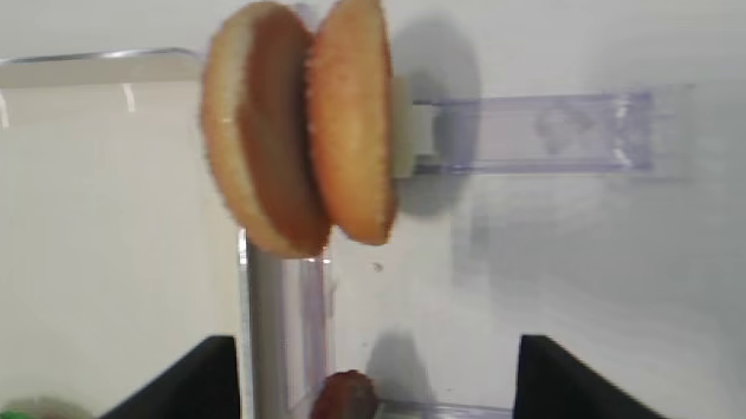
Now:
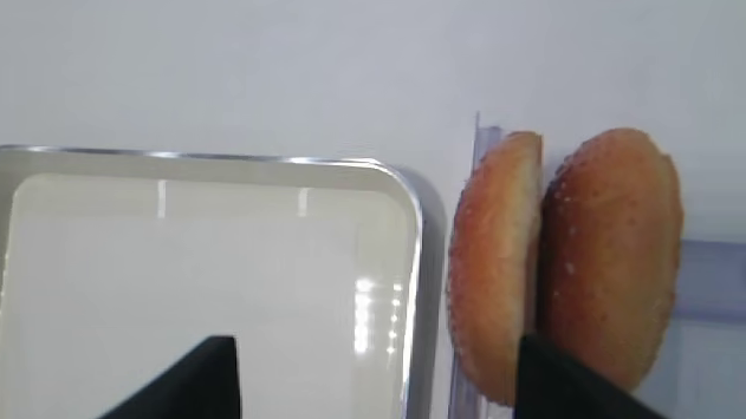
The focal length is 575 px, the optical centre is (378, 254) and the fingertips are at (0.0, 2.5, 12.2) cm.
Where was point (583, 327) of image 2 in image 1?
[329, 180]
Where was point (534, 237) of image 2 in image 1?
[249, 100]
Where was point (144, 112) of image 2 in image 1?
out of view
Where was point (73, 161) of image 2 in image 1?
out of view
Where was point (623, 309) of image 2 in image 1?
[349, 159]
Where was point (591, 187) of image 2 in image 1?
[320, 49]
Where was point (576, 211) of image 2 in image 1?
[312, 74]
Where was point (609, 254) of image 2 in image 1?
[330, 110]
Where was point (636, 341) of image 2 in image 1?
[366, 187]
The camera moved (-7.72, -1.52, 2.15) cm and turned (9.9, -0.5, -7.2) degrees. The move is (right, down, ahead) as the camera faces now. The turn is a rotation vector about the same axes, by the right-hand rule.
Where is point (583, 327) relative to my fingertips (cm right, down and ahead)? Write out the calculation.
Match in image 1: (329, 180)
Lens distortion: small
Without the rotation = (329, 180) rotated by (-9.9, 0.5, 7.2) degrees = (338, 274)
Shift in x = 338 - 583 = -245 px
Pixels from centre = 338 - 378 = -40 px
Depth = (focal length * move right - pixels from centre * move ahead) / shift = (575 * (-7.72) - (-40) * 2.15) / (-245) = (-4439 - (-86)) / (-245) = -4353 / (-245) = 17.8 cm
Right of the camera = (x - centre x) * depth / focal length = (583 - 378) * 17.8 / 575 = 6.3 cm
Down from the camera = (y - centre y) * depth / focal length = (327 - 254) * 17.8 / 575 = 2.3 cm
From the fingertips = (right, down, depth) - fingertips = (6.3, 2.3, 17.8) - (0.0, 2.5, 12.2) = (6.3, -0.2, 5.6) cm
Between the fingers? no
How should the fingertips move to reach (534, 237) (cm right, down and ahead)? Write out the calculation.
Match in image 1: (249, 100)
Lens distortion: small
Without the rotation = (249, 100) rotated by (-9.9, 0.5, 7.2) degrees = (272, 189)
Shift in x = 272 - 534 = -262 px
Pixels from centre = 272 - 378 = -106 px
Depth = (focal length * move right - pixels from centre * move ahead) / shift = (575 * (-7.72) - (-106) * 2.15) / (-262) = (-4439 - (-227.9)) / (-262) = -4211.1 / (-262) = 16.1 cm
Right of the camera = (x - centre x) * depth / focal length = (534 - 378) * 16.1 / 575 = 4.4 cm
Down from the camera = (y - centre y) * depth / focal length = (237 - 254) * 16.1 / 575 = -0.5 cm
From the fingertips = (right, down, depth) - fingertips = (4.4, -0.5, 16.1) - (0.0, 2.5, 12.2) = (4.4, -3.0, 3.9) cm
Between the fingers? no
